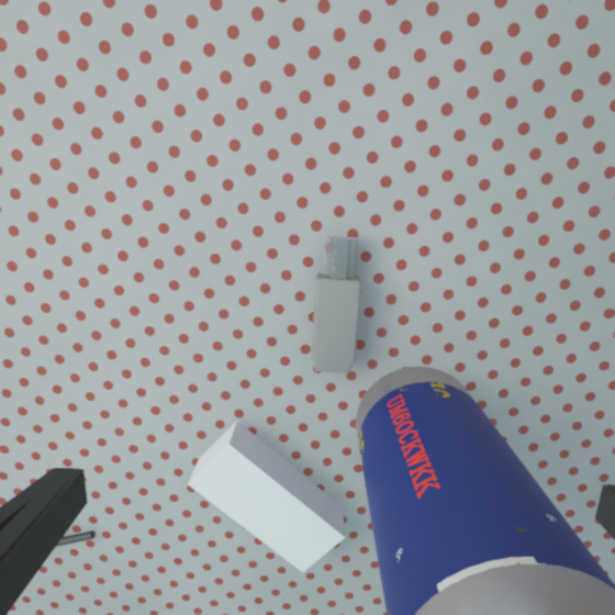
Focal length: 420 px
| the bottle near 463,511 depth | 10 cm |
| the surface at 583,428 distance to camera | 18 cm |
| farther of the surface at 463,500 and the plug near 336,308 | the plug near 336,308 |
| measured distance the block near 268,498 to the surface at 570,467 | 13 cm |
| 3D distance between the plug near 336,308 and the bottle near 463,511 | 8 cm |
| depth of the surface at 49,232 | 17 cm |
| the block near 268,498 z-depth | 18 cm |
